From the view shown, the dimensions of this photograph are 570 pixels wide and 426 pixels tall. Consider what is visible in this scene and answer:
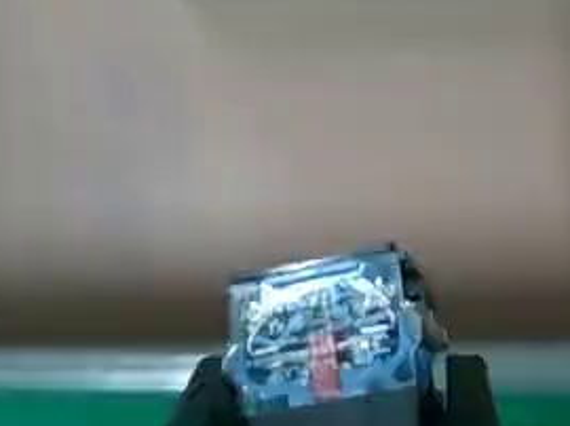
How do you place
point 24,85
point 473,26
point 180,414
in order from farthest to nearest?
point 24,85 → point 473,26 → point 180,414

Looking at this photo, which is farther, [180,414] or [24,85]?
[24,85]

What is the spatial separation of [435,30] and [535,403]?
5.00 inches

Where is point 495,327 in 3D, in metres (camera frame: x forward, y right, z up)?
(0.284, 0.073, -0.040)

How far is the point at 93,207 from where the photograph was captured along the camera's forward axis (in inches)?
12.54

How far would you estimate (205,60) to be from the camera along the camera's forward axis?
29.7 centimetres

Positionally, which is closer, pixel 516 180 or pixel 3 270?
pixel 516 180

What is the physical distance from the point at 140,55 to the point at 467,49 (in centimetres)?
11.9

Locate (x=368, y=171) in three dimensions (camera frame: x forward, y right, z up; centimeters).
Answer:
(28.7, 3.0, 1.5)

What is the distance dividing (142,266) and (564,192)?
0.511 feet

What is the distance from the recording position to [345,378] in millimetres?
136

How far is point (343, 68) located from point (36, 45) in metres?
0.12

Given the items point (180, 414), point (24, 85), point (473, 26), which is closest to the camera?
point (180, 414)

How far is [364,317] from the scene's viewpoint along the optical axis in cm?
13.9

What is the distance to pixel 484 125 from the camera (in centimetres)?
27.3

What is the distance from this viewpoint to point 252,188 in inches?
11.81

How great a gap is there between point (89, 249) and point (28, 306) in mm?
34

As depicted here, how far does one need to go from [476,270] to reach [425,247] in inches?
0.76

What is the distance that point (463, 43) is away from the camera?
27.0 centimetres

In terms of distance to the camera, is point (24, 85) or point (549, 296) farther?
point (24, 85)

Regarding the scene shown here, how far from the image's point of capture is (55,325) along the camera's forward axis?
331 millimetres

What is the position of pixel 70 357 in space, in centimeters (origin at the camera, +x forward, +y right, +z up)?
(26.4, -6.3, -4.2)

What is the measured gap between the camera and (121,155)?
31.2cm
